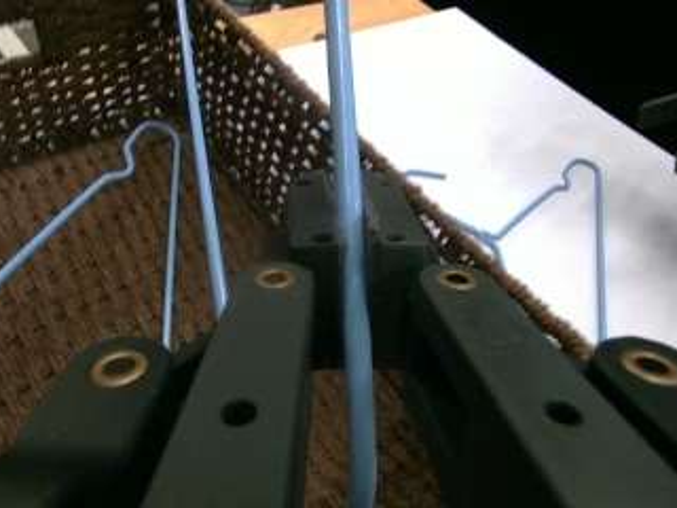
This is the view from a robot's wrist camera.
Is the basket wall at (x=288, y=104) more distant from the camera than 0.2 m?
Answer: yes
